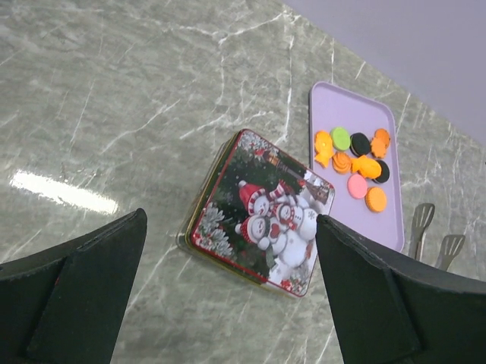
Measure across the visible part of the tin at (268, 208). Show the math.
True size ≈ 17.1 cm
Edges: (238, 273), (292, 157)
Apparent size = √((292 - 238)² + (273 - 157)²) = 128 px
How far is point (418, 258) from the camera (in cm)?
59.1
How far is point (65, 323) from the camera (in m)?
0.083
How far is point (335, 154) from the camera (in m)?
0.527
